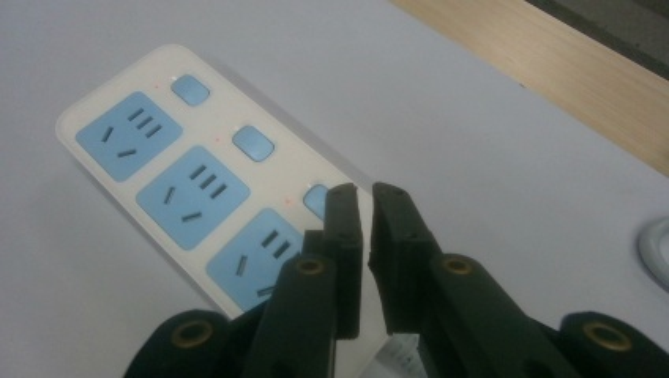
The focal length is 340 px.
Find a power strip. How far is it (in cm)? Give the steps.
Position in the image: (215, 177)
Edges: (144, 227), (262, 109)
Span in the image = √((262 − 144)² + (227 − 109)²) = 167 px
True span ≈ 6.9 cm
Distance = focal length × true span ÷ span in the image = 340 × 6.9 ÷ 167 = 14.0 cm
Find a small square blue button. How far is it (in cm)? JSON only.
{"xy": [188, 88], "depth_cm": 15.8}
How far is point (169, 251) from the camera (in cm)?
13.0
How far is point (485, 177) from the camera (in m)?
0.179
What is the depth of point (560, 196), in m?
0.176
